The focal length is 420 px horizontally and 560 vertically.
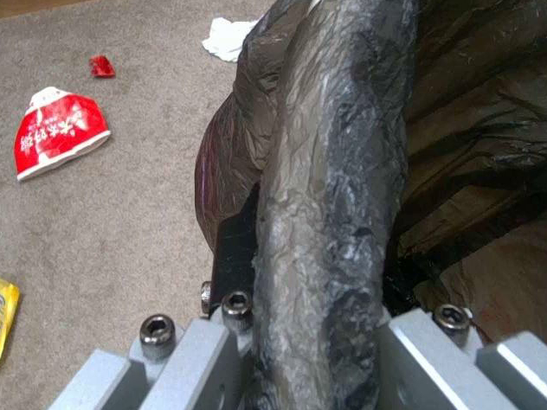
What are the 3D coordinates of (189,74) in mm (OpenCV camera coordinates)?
(-167, -192, 820)

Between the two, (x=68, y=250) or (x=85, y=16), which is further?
(x=85, y=16)

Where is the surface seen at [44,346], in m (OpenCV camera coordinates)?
(-0.286, 0.133, 0.518)

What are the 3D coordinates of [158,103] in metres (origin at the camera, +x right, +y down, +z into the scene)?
(-0.214, -0.142, 0.773)

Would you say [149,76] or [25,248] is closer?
[25,248]

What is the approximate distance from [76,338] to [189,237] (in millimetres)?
179

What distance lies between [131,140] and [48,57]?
290 mm

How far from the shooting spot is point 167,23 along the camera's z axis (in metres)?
0.910

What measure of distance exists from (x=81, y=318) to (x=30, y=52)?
0.533 m

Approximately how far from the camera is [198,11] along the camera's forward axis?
0.938m

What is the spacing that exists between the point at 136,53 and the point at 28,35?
0.254m

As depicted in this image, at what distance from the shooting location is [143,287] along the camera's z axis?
1.877 feet

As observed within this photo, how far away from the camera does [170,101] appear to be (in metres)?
0.777

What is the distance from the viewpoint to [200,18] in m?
0.925

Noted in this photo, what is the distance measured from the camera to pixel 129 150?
705 mm

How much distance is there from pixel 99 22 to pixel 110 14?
3.2 centimetres

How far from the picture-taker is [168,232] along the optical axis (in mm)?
621

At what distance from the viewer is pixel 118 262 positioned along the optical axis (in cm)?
58.8

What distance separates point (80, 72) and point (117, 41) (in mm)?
100

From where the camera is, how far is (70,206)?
2.082ft
